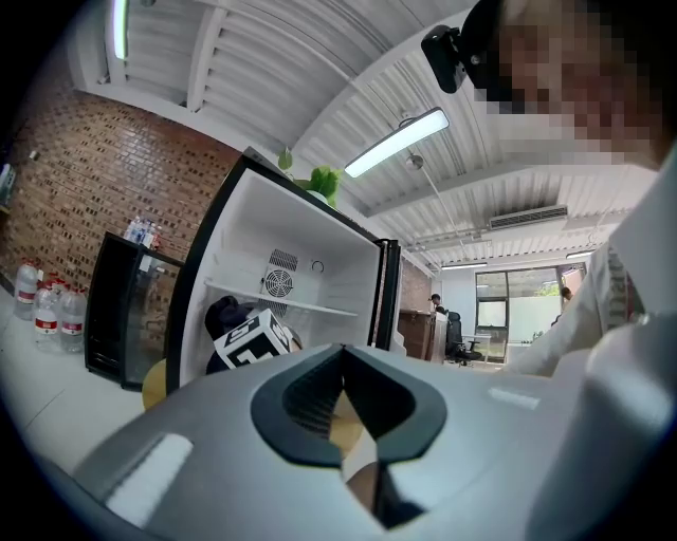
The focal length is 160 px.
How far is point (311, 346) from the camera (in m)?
0.493
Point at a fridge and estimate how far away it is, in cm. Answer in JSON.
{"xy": [271, 246], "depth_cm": 44.2}
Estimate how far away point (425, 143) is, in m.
1.464
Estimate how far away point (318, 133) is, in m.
1.593
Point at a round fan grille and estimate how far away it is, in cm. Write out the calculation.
Position in the image: (278, 280)
Edge pixels: (268, 273), (288, 293)
Span in pixels = √((288 - 268)² + (293 - 273)²) = 28 px
Real span ≈ 7.9 cm
Depth = focal length × real span / span in pixels = 160 × 7.9 / 28 = 45.1 cm
